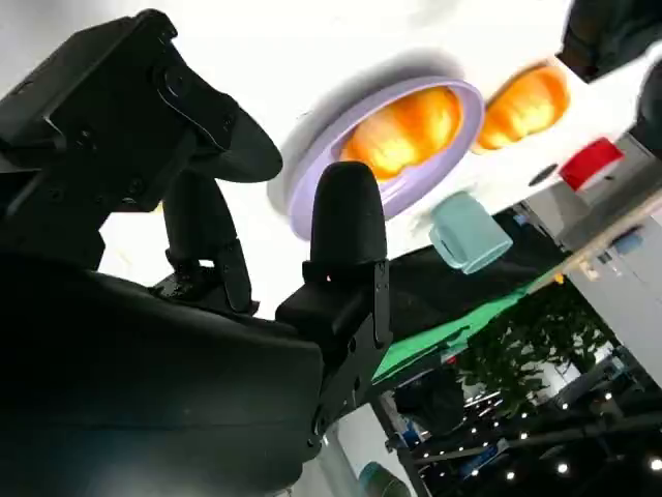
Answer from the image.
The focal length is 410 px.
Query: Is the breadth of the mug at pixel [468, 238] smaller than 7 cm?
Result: no
